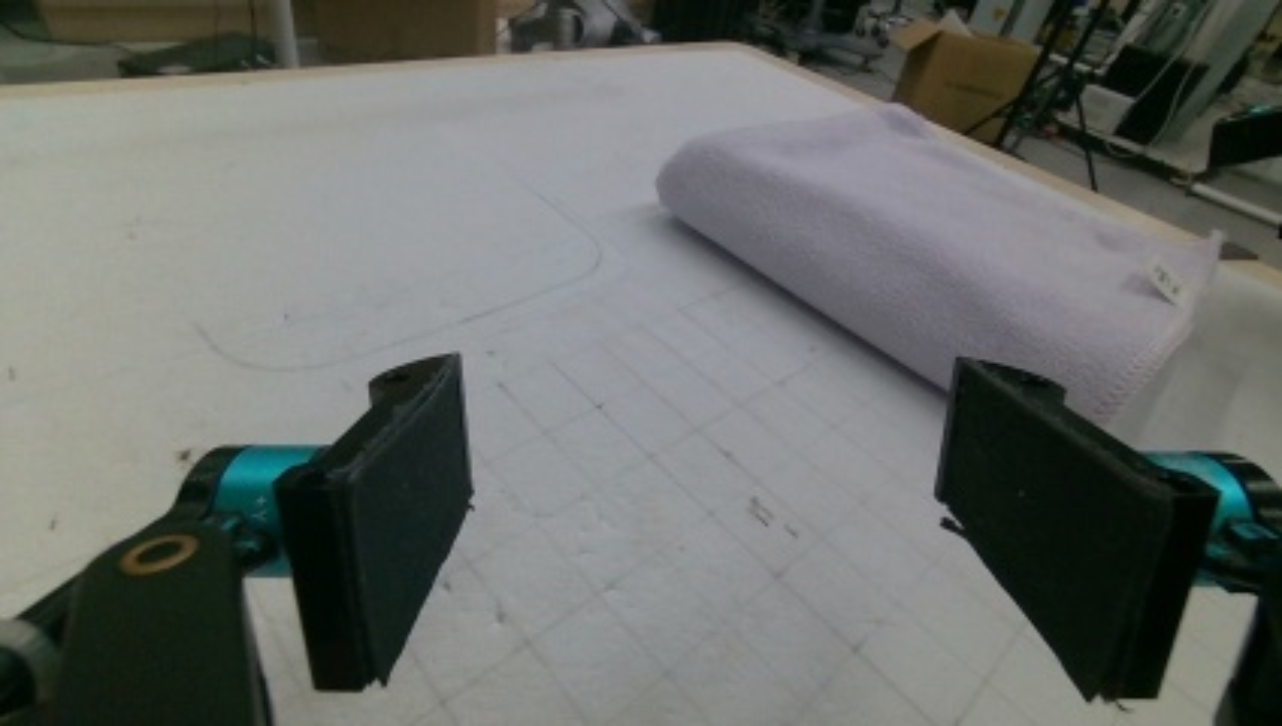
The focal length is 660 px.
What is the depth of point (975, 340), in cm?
21.5
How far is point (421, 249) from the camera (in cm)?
24.9
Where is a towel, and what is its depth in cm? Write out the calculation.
Location: (920, 252)
Edge pixels: (679, 153), (1178, 347)
Size in the image = sqrt((1178 - 679)^2 + (347 - 153)^2) = 535 px
Actual size: about 19.3 cm
Distance from the camera = focal length * actual size / size in the image = 660 * 19.3 / 535 = 23.8 cm
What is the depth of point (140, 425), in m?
0.166
